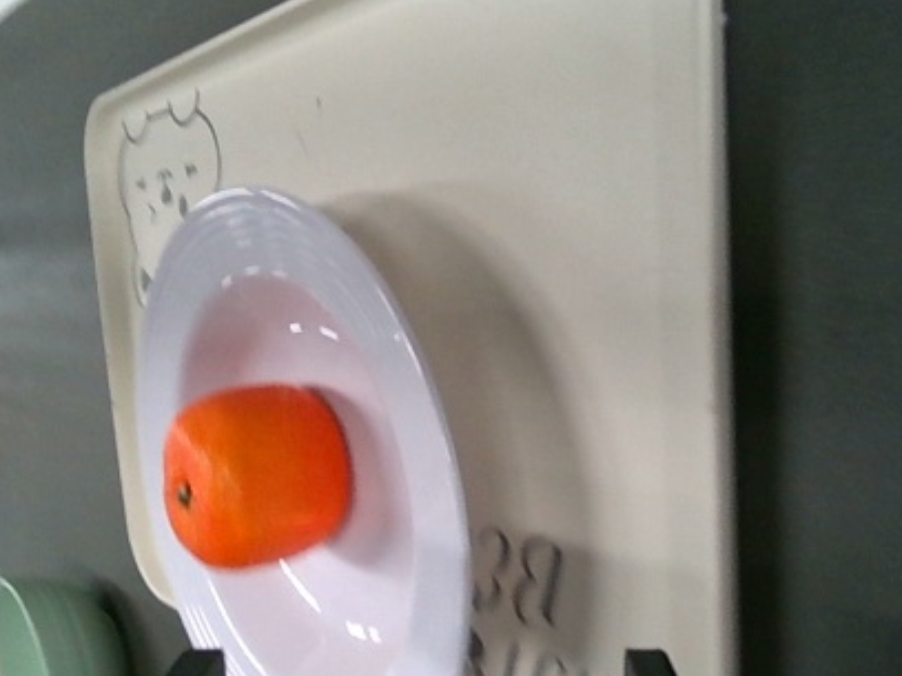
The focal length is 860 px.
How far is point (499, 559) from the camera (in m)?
0.28
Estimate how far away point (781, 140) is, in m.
0.19
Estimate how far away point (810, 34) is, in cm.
18.4
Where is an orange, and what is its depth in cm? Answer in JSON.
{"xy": [258, 464], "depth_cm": 29.9}
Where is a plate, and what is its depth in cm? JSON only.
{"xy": [340, 637], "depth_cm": 34.8}
